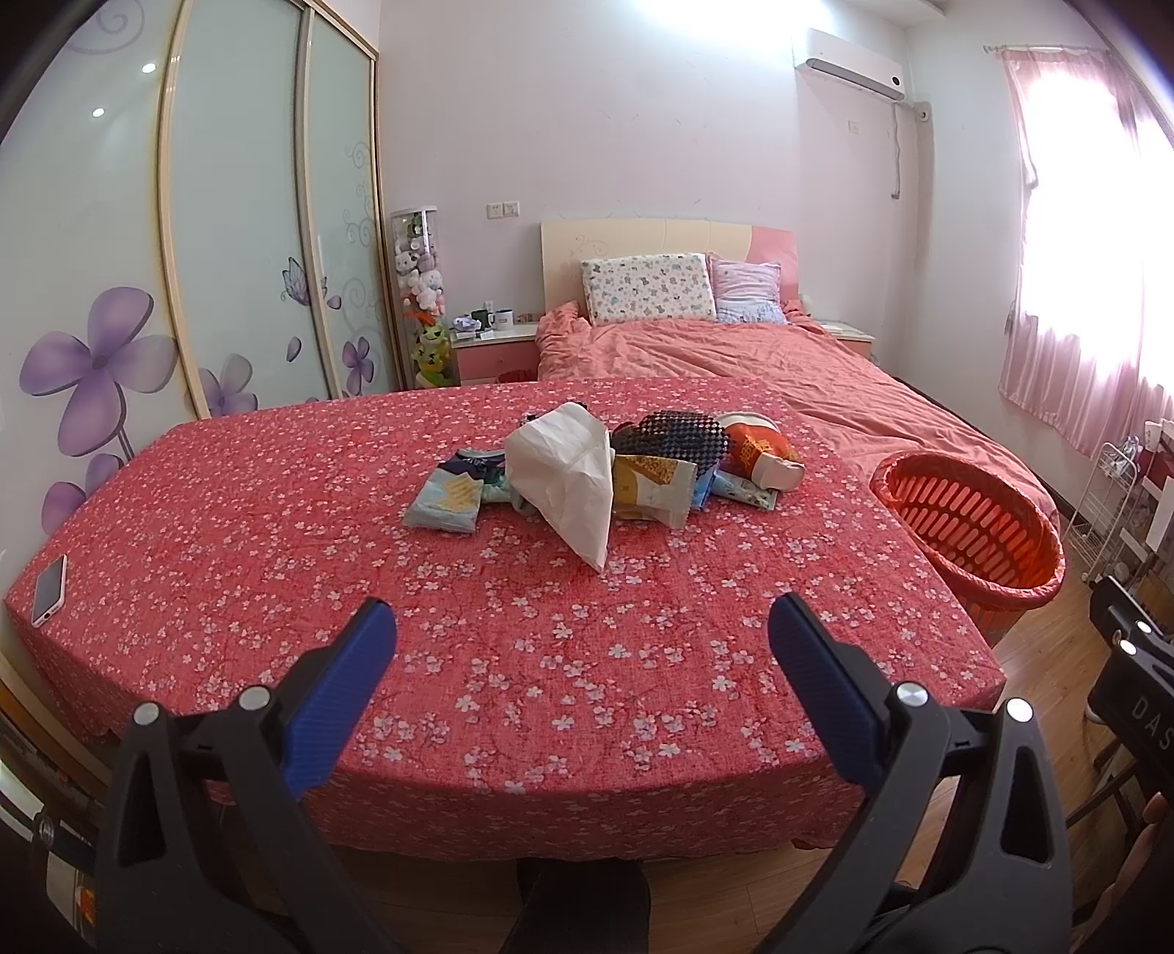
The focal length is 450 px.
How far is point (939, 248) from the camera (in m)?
2.04
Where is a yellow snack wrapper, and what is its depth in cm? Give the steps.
Location: (652, 487)
Edge pixels: (646, 519), (656, 457)
Apparent span = √((656 − 646)² + (519 − 457)²) = 63 px
Physical span ≈ 5.2 cm
Distance from the camera = focal length × physical span ÷ apparent span = 450 × 5.2 ÷ 63 = 37.1 cm
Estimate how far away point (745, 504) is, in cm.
39.2
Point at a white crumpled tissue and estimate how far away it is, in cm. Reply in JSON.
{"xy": [569, 481], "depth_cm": 32.2}
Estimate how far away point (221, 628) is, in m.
0.25
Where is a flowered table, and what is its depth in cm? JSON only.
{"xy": [513, 660], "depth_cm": 26.0}
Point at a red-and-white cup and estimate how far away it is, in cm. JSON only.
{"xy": [759, 452], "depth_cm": 39.1}
